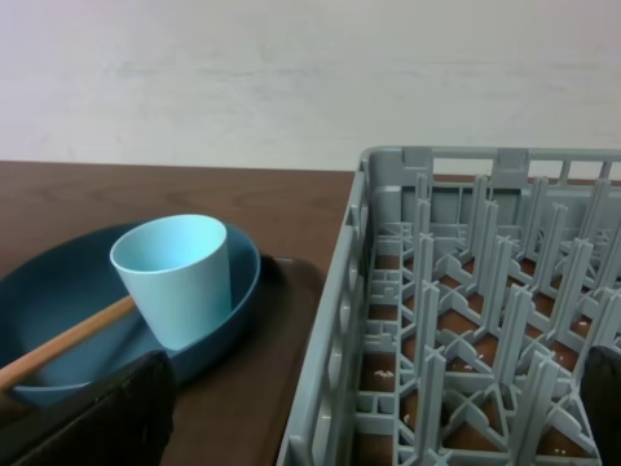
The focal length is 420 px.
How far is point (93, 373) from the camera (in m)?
0.30
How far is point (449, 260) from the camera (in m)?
0.35
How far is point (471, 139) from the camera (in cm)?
57.9
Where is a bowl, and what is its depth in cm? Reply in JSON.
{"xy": [64, 285], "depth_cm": 34.4}
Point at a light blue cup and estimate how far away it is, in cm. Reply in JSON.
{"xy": [170, 256], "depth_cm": 31.0}
